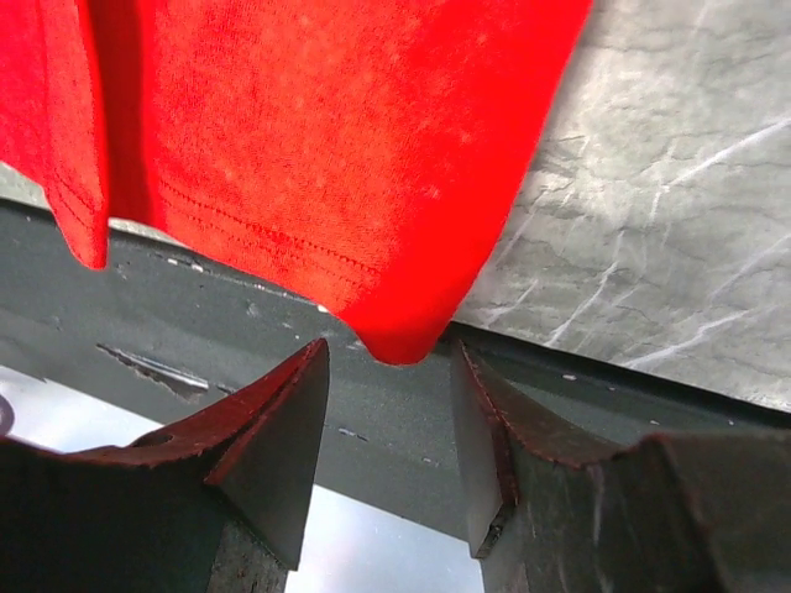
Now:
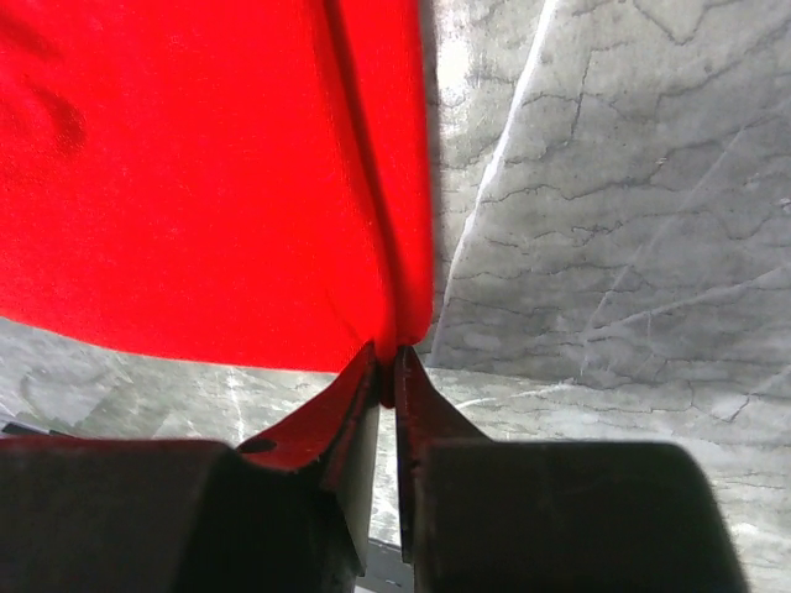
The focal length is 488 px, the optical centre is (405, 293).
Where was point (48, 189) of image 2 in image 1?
out of view
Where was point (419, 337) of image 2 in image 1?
moved
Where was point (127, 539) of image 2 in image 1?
on the gripper
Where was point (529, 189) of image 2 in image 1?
moved
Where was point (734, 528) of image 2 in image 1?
on the gripper
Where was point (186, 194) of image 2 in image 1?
out of view
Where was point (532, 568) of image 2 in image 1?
on the gripper
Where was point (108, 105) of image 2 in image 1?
out of view
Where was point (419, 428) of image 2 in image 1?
on the gripper
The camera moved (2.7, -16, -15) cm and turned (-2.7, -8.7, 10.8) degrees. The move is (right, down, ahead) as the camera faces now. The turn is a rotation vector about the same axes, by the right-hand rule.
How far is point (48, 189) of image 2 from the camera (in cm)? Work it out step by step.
Match in image 1: out of view, so can't triangulate
Estimated depth ≈ 13.0 cm
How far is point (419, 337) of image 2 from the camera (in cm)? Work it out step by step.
Match in image 1: it moved, so can't triangulate
Estimated depth ≈ 13.2 cm
